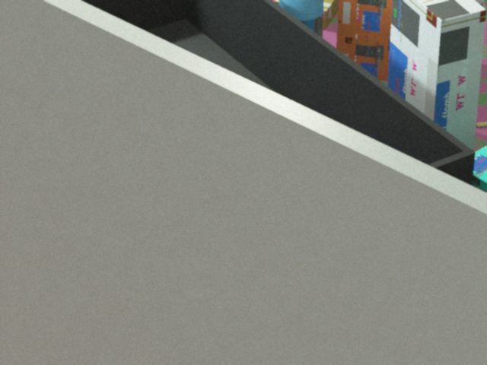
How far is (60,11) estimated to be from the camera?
1.419 meters

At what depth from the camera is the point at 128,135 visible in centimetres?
142.8

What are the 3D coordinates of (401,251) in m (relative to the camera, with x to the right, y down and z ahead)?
(0.112, 0.049, 1.263)

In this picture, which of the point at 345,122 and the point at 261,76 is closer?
the point at 345,122

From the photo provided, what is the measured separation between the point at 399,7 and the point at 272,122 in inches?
31.08

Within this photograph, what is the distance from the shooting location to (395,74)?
6.917 ft

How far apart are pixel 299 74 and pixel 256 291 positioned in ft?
2.561

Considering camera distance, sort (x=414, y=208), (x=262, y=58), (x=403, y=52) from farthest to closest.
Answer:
(x=262, y=58), (x=403, y=52), (x=414, y=208)

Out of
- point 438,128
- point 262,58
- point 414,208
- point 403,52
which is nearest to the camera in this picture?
point 414,208

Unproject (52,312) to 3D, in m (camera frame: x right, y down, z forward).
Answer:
(-0.176, 0.120, 1.628)

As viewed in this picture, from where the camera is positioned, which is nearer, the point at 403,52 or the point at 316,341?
the point at 316,341

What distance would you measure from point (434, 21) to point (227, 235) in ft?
2.204

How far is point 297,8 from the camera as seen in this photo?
2.164 metres

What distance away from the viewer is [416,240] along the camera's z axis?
1247 millimetres

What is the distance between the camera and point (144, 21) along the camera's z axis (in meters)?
2.329

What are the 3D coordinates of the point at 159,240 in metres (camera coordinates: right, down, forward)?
(-0.069, 0.048, 1.462)

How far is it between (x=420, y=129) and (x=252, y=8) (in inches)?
13.53

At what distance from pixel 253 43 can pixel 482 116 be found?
30.0 cm

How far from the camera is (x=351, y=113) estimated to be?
6.793 feet

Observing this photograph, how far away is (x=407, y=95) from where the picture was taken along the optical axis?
209.3 centimetres

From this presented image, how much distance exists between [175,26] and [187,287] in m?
0.934

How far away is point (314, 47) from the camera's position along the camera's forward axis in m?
2.097
